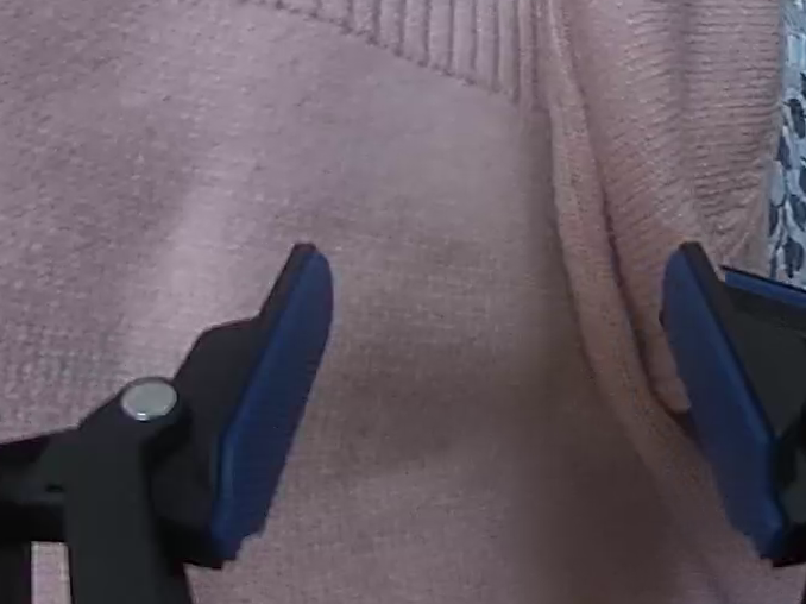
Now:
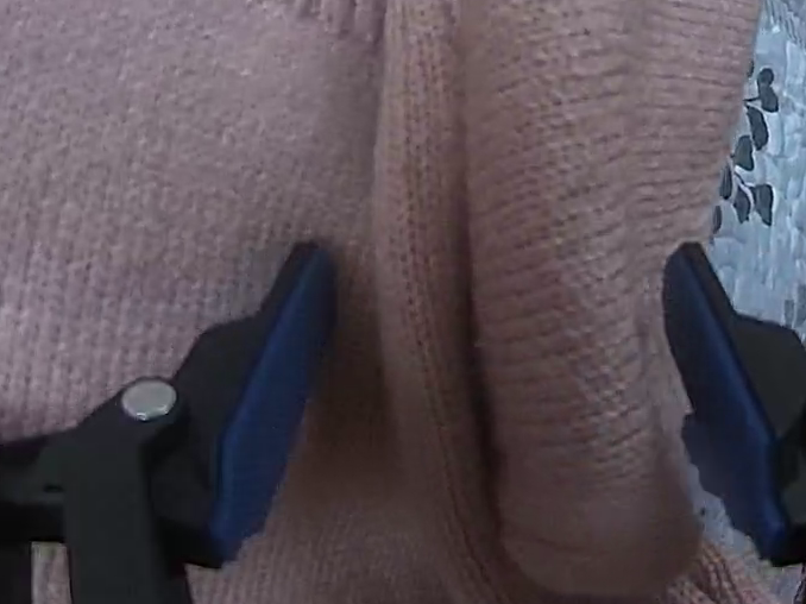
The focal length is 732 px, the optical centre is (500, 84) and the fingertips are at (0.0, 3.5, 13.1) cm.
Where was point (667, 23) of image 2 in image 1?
[699, 76]
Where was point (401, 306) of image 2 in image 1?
[586, 285]
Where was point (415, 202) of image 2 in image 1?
[582, 214]
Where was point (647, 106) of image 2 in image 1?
[692, 129]
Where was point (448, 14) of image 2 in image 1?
[583, 93]
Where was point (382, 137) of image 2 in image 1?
[557, 173]
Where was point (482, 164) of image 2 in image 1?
[613, 184]
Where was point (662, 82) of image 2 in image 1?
[701, 113]
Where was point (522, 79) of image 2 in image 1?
[627, 130]
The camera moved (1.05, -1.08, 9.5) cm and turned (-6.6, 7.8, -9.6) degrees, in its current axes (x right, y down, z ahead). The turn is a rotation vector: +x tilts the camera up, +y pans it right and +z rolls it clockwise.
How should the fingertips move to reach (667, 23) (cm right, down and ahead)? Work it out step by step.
Match in image 1: (699, 76)
Lens distortion: too large to triangulate
Depth ≈ 12.7 cm
Right of the camera = (x − centre x) × depth ÷ focal length = (667 − 500) × 12.7 ÷ 732 = 2.9 cm
Down from the camera = (y − centre y) × depth ÷ focal length = (23 − 84) × 12.7 ÷ 732 = -1.1 cm
From the fingertips = (right, down, depth) − fingertips = (2.9, -1.1, 12.7) − (0.0, 3.5, 13.1) = (2.9, -4.6, -0.4) cm
Between the fingers? no
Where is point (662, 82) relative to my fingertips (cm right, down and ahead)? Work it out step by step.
Match in image 1: (701, 113)
Lens distortion: too large to triangulate
Depth ≈ 12.5 cm
Right of the camera = (x − centre x) × depth ÷ focal length = (662 − 500) × 12.5 ÷ 732 = 2.8 cm
Down from the camera = (y − centre y) × depth ÷ focal length = (82 − 84) × 12.5 ÷ 732 = 0.0 cm
From the fingertips = (right, down, depth) − fingertips = (2.8, 0.0, 12.5) − (0.0, 3.5, 13.1) = (2.8, -3.5, -0.6) cm
Between the fingers? no
